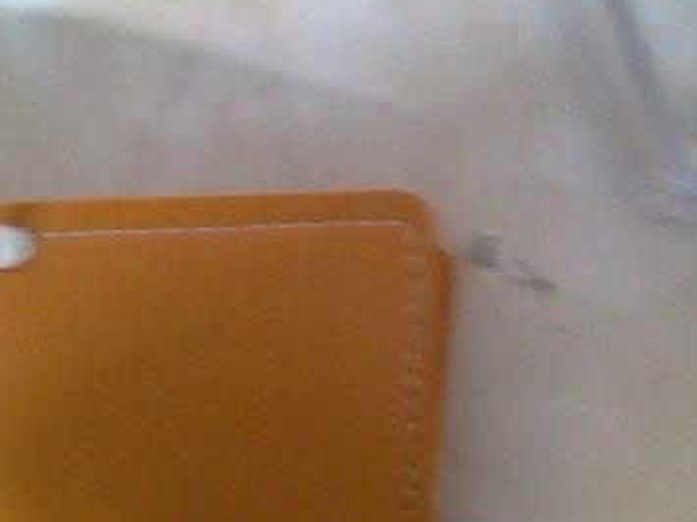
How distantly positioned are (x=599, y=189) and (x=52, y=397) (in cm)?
6.8

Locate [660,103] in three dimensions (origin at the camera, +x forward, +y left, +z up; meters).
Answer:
(0.091, -0.036, 0.018)

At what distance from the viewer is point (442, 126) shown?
0.320 feet

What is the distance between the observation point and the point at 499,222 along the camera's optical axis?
98 millimetres

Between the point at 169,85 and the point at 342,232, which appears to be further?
the point at 169,85

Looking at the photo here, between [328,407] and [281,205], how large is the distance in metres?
0.023

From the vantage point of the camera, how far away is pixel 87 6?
0.344 ft

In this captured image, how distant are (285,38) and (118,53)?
0.075 feet

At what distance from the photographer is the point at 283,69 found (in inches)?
3.96

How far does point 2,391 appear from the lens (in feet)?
0.278

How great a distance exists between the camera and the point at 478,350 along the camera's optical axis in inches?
3.95

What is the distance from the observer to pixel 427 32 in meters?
0.096

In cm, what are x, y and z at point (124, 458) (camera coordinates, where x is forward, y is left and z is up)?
(8.6, 2.5, -2.2)

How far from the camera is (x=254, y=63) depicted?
0.101 m

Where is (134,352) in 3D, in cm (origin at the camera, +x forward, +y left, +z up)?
(8.4, 2.3, -1.0)

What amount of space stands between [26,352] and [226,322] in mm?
22

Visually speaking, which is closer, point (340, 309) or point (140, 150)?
point (340, 309)

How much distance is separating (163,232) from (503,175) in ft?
0.137

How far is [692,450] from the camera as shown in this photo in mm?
97

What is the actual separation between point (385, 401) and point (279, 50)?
1.83 inches
